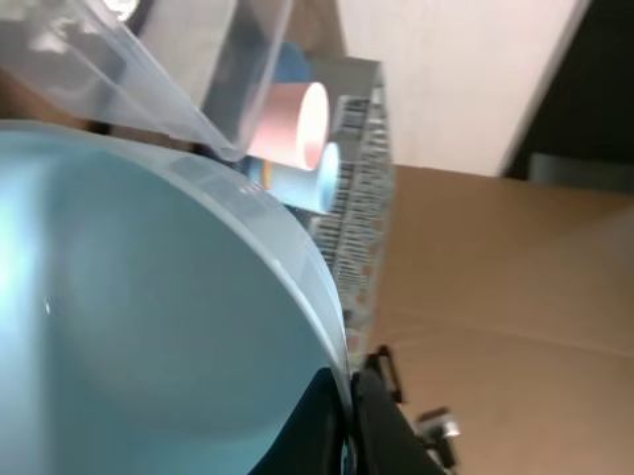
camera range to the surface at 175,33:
26.4 centimetres
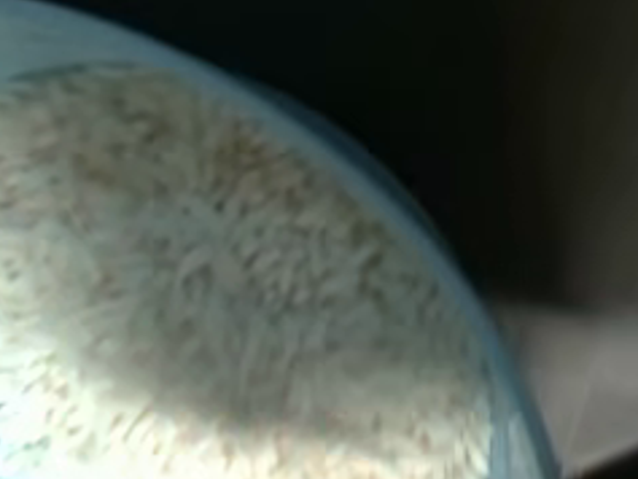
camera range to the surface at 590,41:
11.1 centimetres
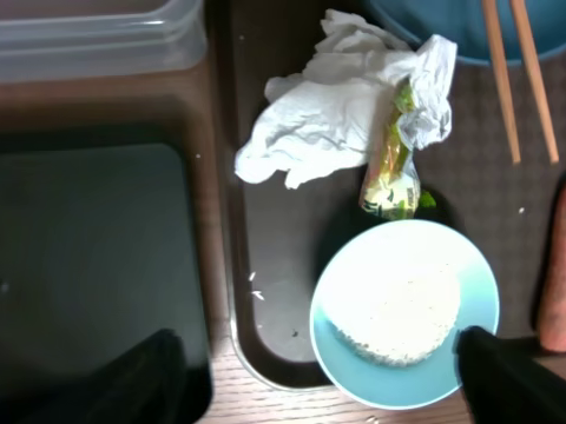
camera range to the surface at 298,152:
24.4 centimetres
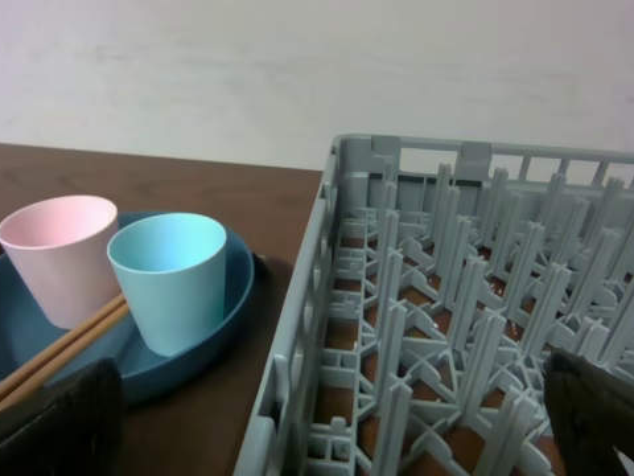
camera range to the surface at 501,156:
48.2 centimetres
